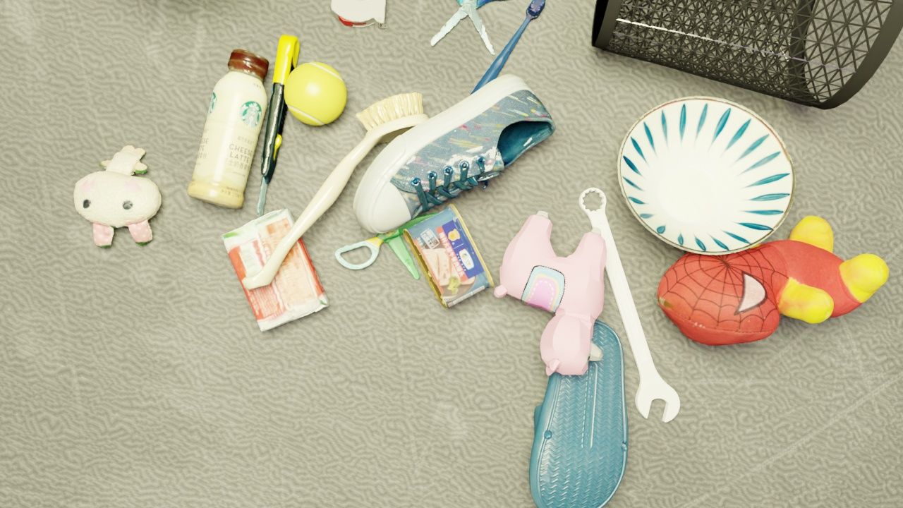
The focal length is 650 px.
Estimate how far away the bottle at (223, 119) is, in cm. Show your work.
Edge pixels: (253, 52), (214, 204)
Physical size ≈ 16.6 cm
Apparent size = √((253 - 214)² + (204 - 52)²) = 157 px
Distance = focal length · physical size / apparent size = 650 · 16.6 / 157 = 68.7 cm
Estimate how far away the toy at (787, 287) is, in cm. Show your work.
Edge pixels: (672, 321), (880, 257)
Physical size ≈ 22.7 cm
Apparent size = √((880 - 672)² + (321 - 257)²) = 218 px
Distance = focal length · physical size / apparent size = 650 · 22.7 / 218 = 67.7 cm
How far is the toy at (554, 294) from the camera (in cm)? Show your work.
Edge pixels: (545, 213), (546, 374)
Physical size ≈ 16.7 cm
Apparent size = √((546 - 545)² + (374 - 213)²) = 161 px
Distance = focal length · physical size / apparent size = 650 · 16.7 / 161 = 67.4 cm
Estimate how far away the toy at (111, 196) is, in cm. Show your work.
Edge pixels: (137, 147), (138, 243)
Physical size ≈ 10.1 cm
Apparent size = √((138 - 137)² + (243 - 147)²) = 96 px
Distance = focal length · physical size / apparent size = 650 · 10.1 / 96 = 68.4 cm
